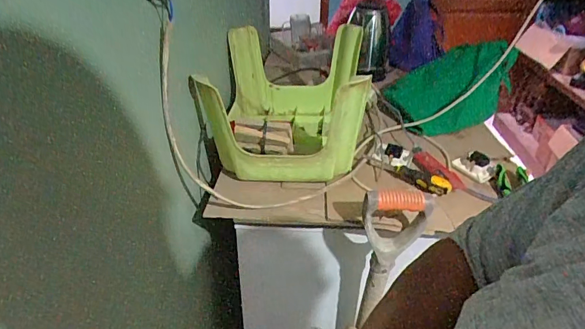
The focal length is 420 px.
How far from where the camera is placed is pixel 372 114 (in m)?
1.12

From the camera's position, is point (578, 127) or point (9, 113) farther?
point (578, 127)

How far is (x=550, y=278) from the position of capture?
21.4 centimetres

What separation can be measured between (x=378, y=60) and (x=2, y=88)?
3.165 ft

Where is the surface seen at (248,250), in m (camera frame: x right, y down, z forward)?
(-0.093, 0.184, 0.893)

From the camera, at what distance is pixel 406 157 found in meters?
0.88

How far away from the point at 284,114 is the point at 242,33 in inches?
9.28

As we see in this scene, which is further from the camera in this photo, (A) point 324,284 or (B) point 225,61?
(B) point 225,61

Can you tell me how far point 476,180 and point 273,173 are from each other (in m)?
0.42

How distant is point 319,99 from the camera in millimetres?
1122

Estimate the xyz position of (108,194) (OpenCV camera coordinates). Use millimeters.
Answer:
(-339, 56, 771)

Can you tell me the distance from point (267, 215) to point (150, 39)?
14.15 inches

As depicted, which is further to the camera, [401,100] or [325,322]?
[401,100]

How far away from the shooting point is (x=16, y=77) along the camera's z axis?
0.60m

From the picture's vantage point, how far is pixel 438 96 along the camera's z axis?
1.20m

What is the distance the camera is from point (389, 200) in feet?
2.21

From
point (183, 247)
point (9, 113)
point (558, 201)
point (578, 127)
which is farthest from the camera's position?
point (578, 127)

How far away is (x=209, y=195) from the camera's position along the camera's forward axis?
2.459ft

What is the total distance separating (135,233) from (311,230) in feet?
1.16

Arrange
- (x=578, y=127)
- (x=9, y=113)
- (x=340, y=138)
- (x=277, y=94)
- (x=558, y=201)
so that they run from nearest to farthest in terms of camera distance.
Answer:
(x=558, y=201) < (x=9, y=113) < (x=340, y=138) < (x=277, y=94) < (x=578, y=127)

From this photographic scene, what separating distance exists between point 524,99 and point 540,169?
445 mm

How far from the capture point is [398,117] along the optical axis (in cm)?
118.0

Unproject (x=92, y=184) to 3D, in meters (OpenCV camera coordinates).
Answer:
(-0.360, 0.036, 0.749)
